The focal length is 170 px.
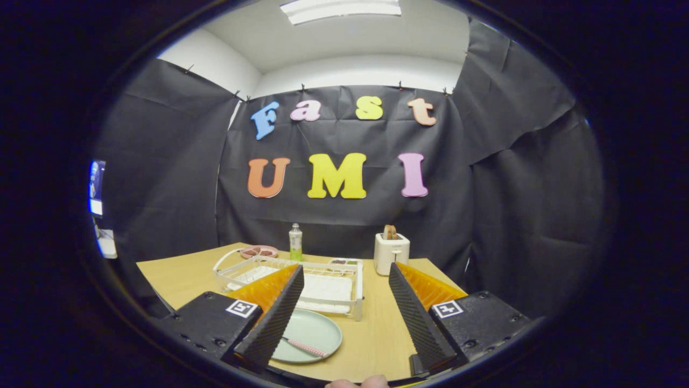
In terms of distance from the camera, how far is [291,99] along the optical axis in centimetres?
109.6

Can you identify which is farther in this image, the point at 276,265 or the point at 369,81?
the point at 369,81

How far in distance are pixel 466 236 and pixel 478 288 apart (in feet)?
1.342

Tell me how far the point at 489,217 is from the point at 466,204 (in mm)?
200

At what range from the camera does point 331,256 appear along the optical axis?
3.148 feet

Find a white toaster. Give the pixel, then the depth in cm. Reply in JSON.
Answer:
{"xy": [391, 253], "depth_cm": 61.4}

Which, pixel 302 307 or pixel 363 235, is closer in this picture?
pixel 302 307

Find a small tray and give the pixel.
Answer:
[346, 262]

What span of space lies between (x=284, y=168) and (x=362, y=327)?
1027 millimetres

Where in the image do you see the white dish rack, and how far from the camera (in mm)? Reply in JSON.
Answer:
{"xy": [322, 286], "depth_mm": 478}

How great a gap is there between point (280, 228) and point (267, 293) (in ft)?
3.220

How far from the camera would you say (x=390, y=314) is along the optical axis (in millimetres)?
326

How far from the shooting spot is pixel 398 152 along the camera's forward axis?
1018 mm

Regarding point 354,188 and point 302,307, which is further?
point 354,188

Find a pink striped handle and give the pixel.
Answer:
(303, 346)

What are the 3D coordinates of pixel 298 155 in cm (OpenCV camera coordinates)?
(-32.5, -31.4, 103.9)

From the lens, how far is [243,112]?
109.8 cm

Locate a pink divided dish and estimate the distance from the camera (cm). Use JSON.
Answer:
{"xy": [259, 251], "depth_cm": 78.6}

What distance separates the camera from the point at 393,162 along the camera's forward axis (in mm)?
1014

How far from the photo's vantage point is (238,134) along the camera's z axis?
3.470ft

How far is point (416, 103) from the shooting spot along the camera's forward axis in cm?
103.0

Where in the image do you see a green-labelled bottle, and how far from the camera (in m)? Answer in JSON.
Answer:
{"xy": [296, 242], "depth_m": 0.727}

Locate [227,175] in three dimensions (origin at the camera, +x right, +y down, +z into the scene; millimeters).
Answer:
(-876, -191, 1013)
